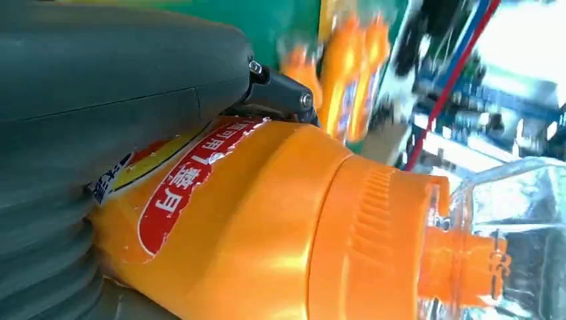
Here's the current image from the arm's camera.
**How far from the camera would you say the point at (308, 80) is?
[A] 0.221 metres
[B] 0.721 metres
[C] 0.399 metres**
[C]

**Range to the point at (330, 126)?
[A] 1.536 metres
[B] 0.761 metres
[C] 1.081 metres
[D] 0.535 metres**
[D]

